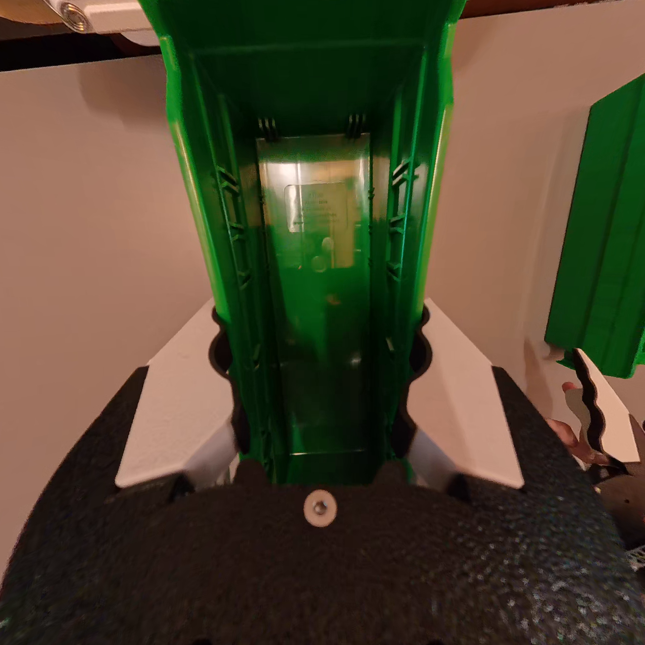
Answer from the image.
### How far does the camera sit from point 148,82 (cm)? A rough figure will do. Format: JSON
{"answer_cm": 24}

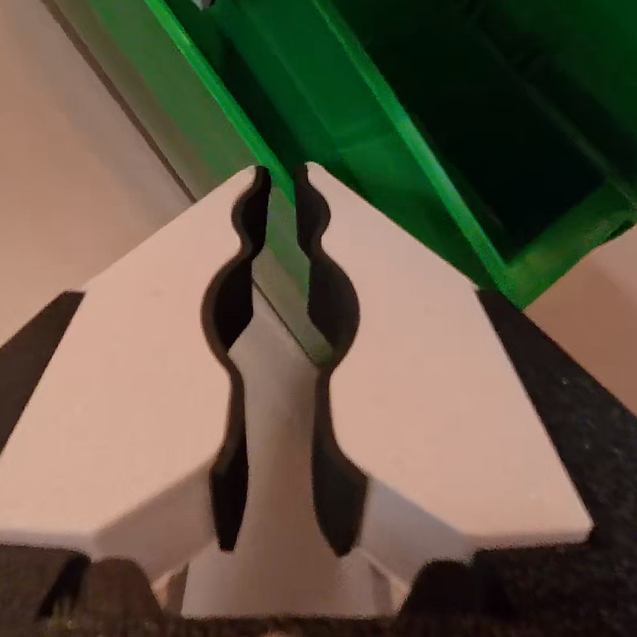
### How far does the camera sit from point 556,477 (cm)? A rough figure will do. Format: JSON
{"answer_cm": 7}

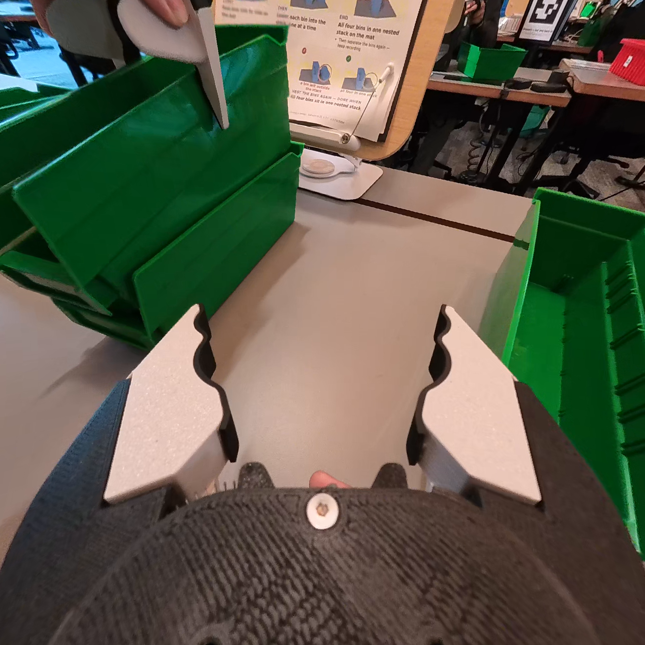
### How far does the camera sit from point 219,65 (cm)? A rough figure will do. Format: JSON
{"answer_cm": 19}

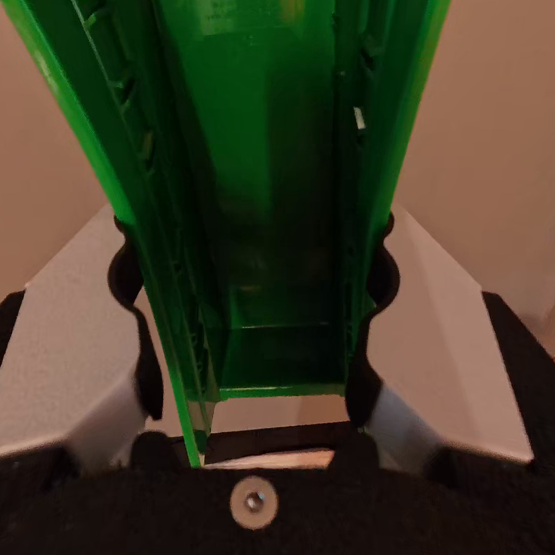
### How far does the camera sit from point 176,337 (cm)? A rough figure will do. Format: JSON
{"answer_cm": 15}

